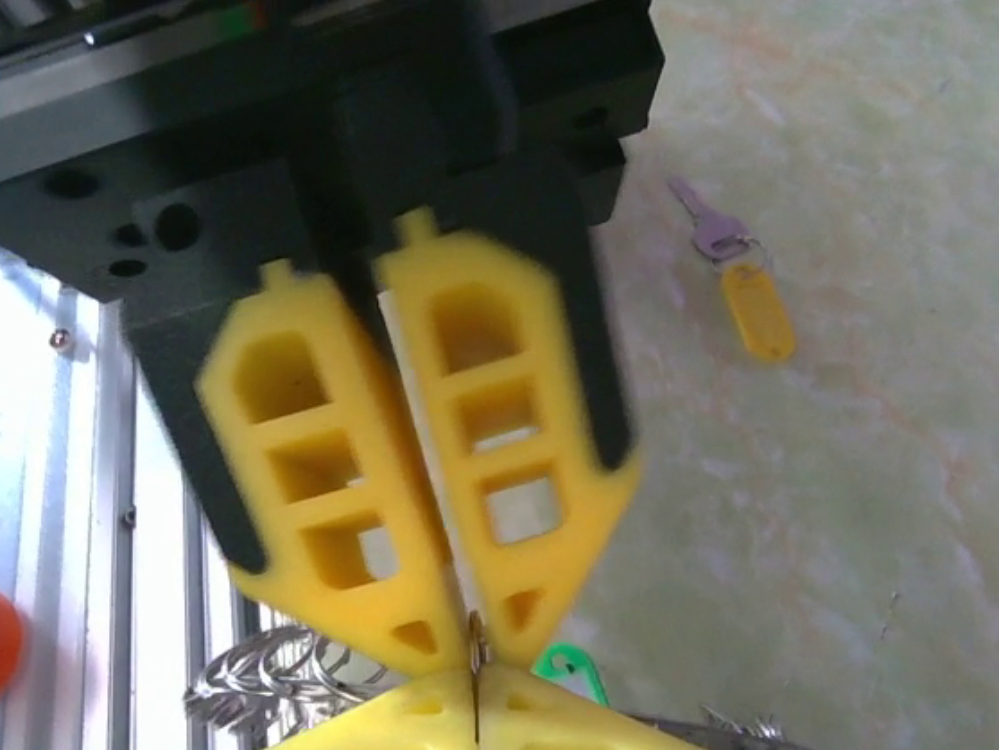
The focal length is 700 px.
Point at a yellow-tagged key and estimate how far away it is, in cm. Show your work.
Location: (747, 282)
Opposite edges: (736, 320), (781, 303)
Span in the image = √((781 - 736)² + (320 - 303)²) = 48 px
Actual span ≈ 2.2 cm
Depth = focal length · actual span / span in the image = 700 · 2.2 / 48 = 32.1 cm
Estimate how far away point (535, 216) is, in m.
0.083
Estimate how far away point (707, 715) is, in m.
0.239
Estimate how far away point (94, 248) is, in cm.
9.7
